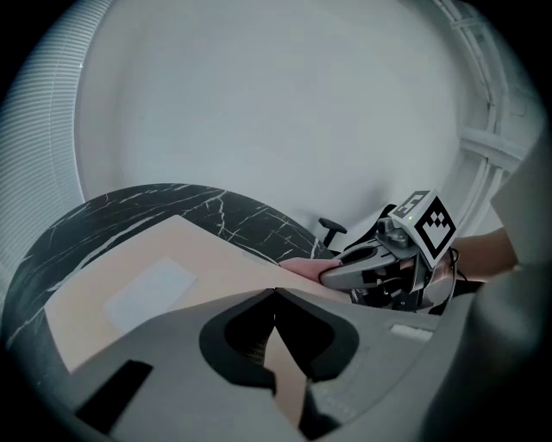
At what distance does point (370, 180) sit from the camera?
73.4 cm

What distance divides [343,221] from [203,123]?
1047 millimetres

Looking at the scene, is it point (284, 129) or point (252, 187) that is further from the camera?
point (252, 187)

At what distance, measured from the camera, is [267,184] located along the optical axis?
27.67 inches

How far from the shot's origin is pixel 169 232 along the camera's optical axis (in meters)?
0.164

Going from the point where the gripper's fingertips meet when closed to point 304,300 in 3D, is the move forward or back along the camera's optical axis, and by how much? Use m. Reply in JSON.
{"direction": "back", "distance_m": 0.030}

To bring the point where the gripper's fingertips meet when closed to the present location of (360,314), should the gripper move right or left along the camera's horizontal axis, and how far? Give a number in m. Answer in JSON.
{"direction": "right", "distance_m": 0.039}

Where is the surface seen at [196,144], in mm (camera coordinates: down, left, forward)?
(-412, 419, 569)

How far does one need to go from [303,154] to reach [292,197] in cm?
24.8

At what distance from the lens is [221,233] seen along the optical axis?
283mm

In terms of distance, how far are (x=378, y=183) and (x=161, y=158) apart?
4.593 feet

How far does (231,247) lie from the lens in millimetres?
183

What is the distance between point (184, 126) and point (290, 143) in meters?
0.574

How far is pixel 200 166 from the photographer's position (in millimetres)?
629

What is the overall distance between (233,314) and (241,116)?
2.440 ft

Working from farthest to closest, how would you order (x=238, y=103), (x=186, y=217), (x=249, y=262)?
(x=238, y=103) > (x=186, y=217) > (x=249, y=262)

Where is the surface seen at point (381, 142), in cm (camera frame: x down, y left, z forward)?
(-49.9, -66.8, 60.6)

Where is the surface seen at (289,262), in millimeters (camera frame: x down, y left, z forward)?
(65, -22, 201)

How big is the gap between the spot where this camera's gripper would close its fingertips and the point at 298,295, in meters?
0.023

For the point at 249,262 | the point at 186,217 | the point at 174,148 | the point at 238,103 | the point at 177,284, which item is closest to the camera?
the point at 177,284

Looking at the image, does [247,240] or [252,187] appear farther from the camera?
[252,187]

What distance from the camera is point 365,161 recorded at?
665 millimetres

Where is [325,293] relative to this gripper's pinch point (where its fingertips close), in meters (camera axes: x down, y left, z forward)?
(0.045, -0.061, 0.049)

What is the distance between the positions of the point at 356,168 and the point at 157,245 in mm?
929

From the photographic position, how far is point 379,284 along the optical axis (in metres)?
0.129

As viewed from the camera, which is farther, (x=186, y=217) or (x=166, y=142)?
(x=166, y=142)

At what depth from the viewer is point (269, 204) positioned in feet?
2.493
